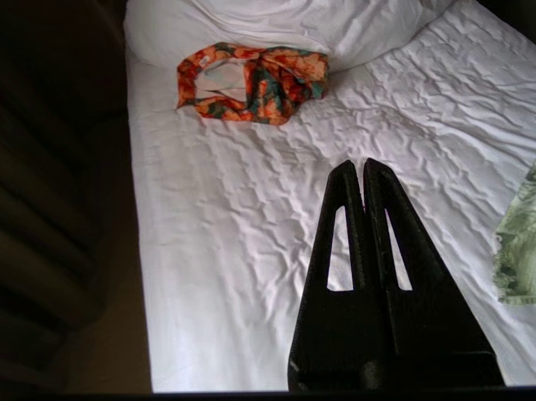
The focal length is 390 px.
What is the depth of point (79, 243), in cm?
154.7
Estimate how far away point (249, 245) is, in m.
0.831
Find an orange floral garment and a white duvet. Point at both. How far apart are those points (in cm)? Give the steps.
Orange floral garment: pixel (283, 70), depth ~ 102.7 cm
White duvet: pixel (433, 109), depth ~ 98.6 cm
Difference in the image plane ~ 40.1 cm
Depth difference = 102.7 - 98.6 = 4.1 cm
Straight-line distance = sqrt(difference in the image plane**2 + depth difference**2) = sqrt(40.1**2 + 4.1**2) = 40.3 cm
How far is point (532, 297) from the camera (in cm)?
67.0
